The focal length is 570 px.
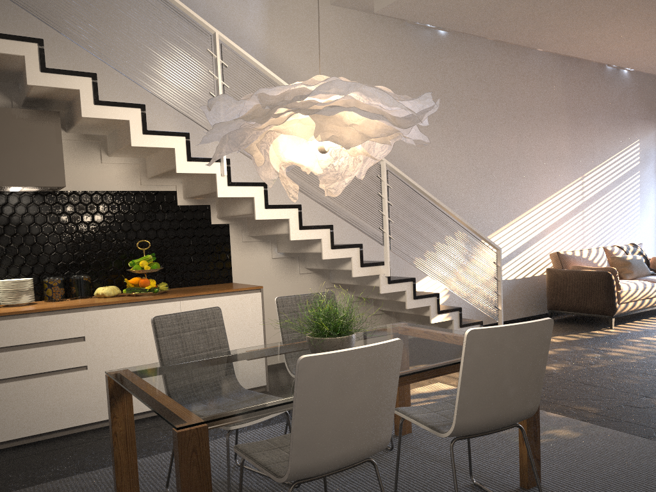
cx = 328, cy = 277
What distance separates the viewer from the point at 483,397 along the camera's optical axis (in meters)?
2.22

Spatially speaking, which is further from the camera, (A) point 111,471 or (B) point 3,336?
(B) point 3,336

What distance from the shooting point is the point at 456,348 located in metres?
2.72

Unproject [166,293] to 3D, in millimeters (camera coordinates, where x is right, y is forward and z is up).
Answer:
(-1269, 4450, -124)

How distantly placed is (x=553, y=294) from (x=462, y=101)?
106 inches

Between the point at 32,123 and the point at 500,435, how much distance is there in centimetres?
372

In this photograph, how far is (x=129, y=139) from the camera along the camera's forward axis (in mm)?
3971

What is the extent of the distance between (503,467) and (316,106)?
6.88ft

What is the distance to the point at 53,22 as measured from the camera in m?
3.42

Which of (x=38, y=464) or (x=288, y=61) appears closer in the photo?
(x=38, y=464)

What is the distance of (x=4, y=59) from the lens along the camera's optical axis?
142 inches

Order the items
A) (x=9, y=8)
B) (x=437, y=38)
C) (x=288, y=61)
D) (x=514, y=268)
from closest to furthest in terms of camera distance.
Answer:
1. (x=9, y=8)
2. (x=288, y=61)
3. (x=437, y=38)
4. (x=514, y=268)

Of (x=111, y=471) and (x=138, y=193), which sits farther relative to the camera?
(x=138, y=193)

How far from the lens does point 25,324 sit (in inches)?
146

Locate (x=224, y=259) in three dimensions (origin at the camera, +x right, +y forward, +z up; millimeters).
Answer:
(-928, 5090, 157)

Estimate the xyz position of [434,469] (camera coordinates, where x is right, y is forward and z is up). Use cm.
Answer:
(57, 304, -103)

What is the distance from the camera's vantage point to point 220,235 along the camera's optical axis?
5.06 m

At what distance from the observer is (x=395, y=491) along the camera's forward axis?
2677 mm

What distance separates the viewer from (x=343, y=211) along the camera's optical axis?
4.65 metres

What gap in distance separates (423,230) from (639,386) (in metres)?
2.14

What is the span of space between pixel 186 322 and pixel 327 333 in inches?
33.4

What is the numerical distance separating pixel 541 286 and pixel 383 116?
6.15 meters

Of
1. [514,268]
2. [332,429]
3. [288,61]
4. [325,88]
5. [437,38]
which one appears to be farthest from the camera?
[514,268]
